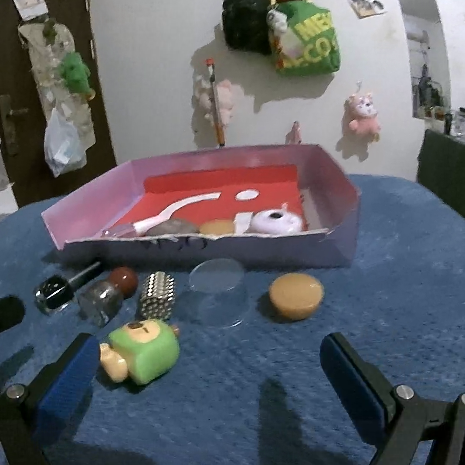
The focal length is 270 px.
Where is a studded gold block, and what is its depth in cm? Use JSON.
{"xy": [157, 296], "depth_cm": 18.3}
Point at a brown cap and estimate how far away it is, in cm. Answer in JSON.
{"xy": [125, 282], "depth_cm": 21.2}
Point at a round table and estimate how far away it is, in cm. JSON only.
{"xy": [426, 305], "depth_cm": 15.4}
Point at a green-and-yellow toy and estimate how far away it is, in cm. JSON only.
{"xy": [141, 355], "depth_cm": 12.9}
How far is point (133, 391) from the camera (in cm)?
14.3
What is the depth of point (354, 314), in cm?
16.6
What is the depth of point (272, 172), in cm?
38.3
